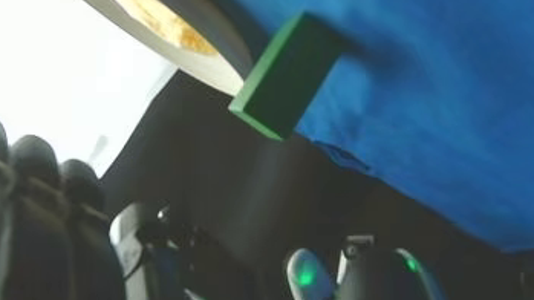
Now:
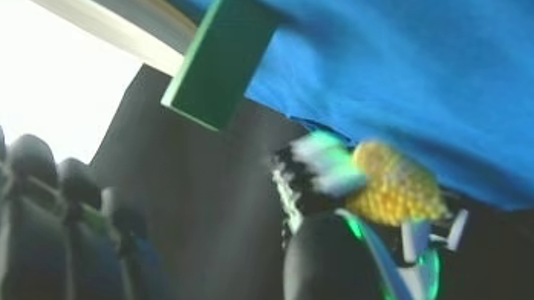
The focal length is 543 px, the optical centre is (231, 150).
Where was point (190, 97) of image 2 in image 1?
[257, 105]
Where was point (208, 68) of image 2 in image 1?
[276, 81]
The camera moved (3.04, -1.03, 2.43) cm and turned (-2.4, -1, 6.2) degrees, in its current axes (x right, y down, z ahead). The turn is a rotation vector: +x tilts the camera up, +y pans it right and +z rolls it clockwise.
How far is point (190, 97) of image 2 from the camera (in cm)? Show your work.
Match in image 1: (257, 105)
Lens distortion: small
Corrected for the turn = (257, 105) rotated by (2.4, 1, -6.2) degrees = (260, 79)
Disparity in x = 260 − 190 = 70 px
Pixels from centre = 260 − 231 = 29 px
Depth = (focal length × move right − pixels from centre × move ahead) / disparity = (543 × 3.04 − 29 × 2.43) / 70 = (1650.72 − 70.47) / 70 = 1580.25 / 70 = 22.6 cm
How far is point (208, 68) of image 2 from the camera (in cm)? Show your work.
Match in image 1: (276, 81)
Lens distortion: small
Corrected for the turn = (276, 81) rotated by (2.4, 1, -6.2) degrees = (277, 53)
Disparity in x = 277 − 208 = 69 px
Pixels from centre = 277 − 231 = 46 px
Depth = (focal length × move right − pixels from centre × move ahead) / disparity = (543 × 3.04 − 46 × 2.43) / 69 = (1650.72 − 111.78) / 69 = 1538.94 / 69 = 22.3 cm
